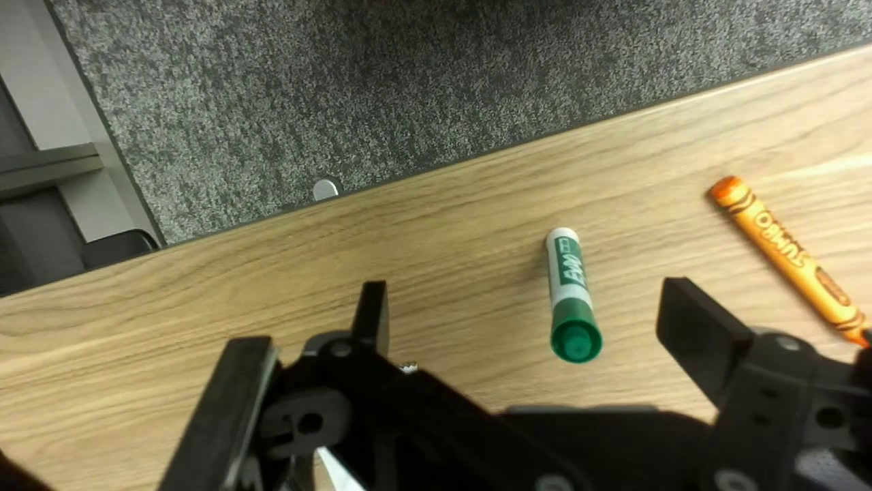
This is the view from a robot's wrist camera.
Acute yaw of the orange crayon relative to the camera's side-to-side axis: 45 deg
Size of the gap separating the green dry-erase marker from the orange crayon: 0.07 metres
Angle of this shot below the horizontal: 69 deg
